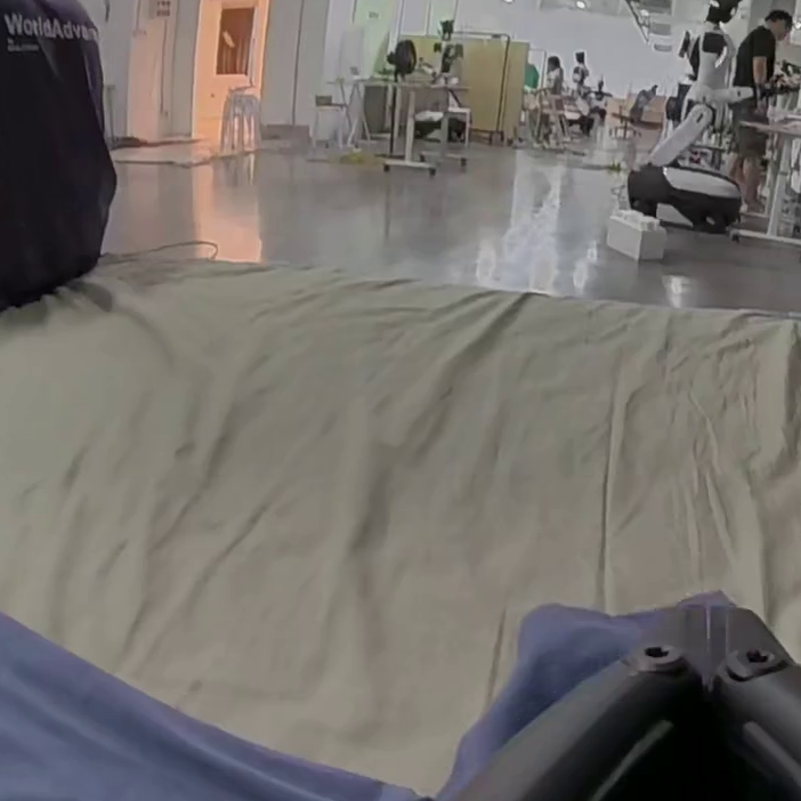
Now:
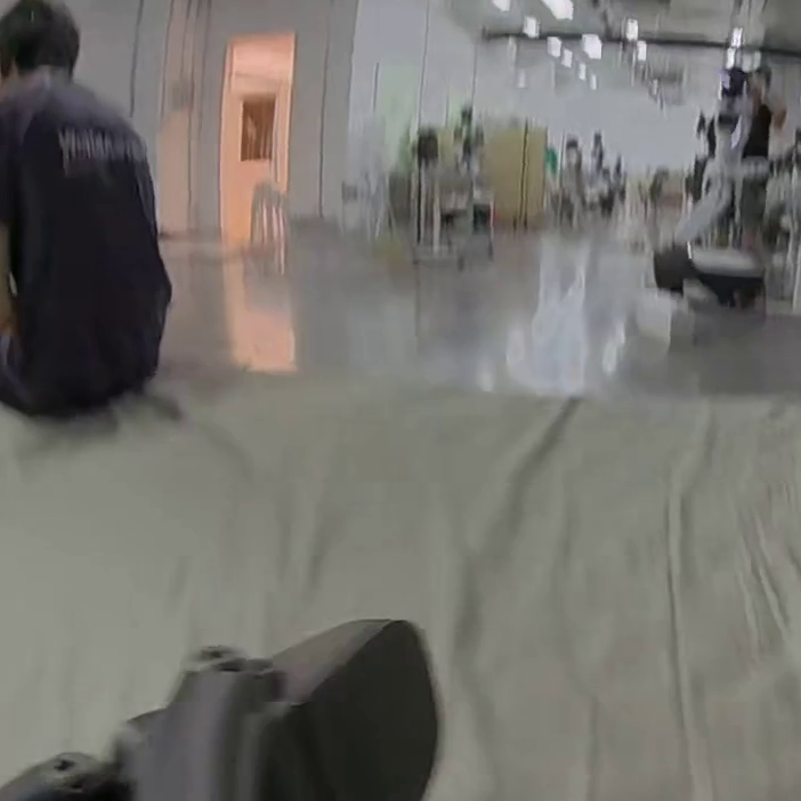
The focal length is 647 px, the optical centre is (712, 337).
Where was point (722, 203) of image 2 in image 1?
[702, 126]
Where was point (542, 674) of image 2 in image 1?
[447, 583]
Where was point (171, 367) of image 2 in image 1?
[112, 261]
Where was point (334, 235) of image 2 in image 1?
[306, 143]
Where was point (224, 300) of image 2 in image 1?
[192, 206]
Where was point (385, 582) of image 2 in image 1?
[288, 473]
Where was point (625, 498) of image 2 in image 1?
[566, 398]
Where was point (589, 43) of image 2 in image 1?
out of view
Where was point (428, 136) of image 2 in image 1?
[406, 47]
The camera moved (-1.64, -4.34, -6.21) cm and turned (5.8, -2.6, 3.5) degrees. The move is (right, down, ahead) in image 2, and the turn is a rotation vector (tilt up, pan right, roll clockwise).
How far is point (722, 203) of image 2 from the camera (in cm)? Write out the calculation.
In image 1: (702, 126)
Lens distortion: small
With the camera's turn undone = (702, 126) rotated by (-5.8, 2.6, -3.5) degrees = (721, 196)
Shift in y = 196 − 203 = -7 px, too small to triangulate
Depth by eye ≈ 403.9 cm
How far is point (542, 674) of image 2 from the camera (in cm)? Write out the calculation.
In image 1: (447, 583)
Lens distortion: too large to triangulate
Depth by eye ≈ 41.5 cm
